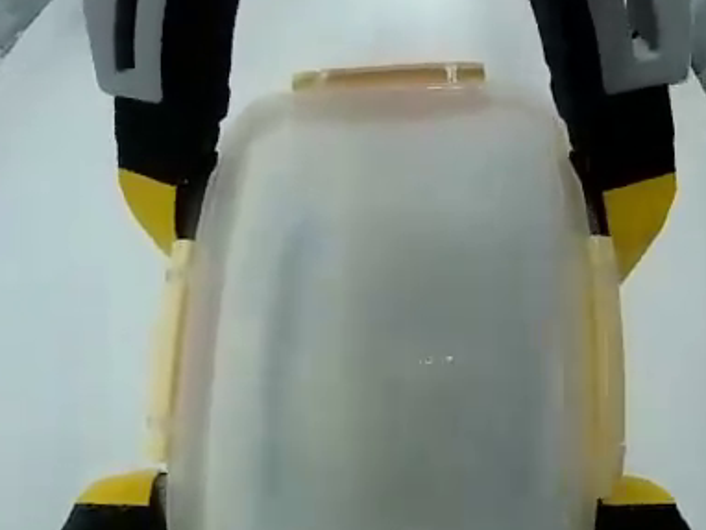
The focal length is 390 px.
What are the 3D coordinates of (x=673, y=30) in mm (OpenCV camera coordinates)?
(61, -49, 47)

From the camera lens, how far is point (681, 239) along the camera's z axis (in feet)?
0.464

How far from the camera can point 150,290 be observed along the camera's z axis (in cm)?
19.7

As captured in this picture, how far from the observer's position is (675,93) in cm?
17.2

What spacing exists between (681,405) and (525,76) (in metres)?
0.191

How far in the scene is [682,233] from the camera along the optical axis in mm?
142

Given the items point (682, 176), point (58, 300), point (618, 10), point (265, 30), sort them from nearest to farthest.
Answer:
point (618, 10) → point (682, 176) → point (58, 300) → point (265, 30)

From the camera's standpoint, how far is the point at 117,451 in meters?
0.169

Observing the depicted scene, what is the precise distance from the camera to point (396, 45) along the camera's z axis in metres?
0.223

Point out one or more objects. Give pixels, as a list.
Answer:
- clear plastic food container (387,383)
- white counter (19,307)

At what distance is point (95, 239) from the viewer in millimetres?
226

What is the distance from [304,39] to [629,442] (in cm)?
30.5

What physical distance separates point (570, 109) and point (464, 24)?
19.6 cm

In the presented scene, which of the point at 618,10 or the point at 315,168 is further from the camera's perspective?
the point at 315,168

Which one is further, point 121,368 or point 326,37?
point 326,37

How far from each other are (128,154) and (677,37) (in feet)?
0.441

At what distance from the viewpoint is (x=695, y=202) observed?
0.145 metres

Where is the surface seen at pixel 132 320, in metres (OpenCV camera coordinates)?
(-0.124, 0.028, 0.193)
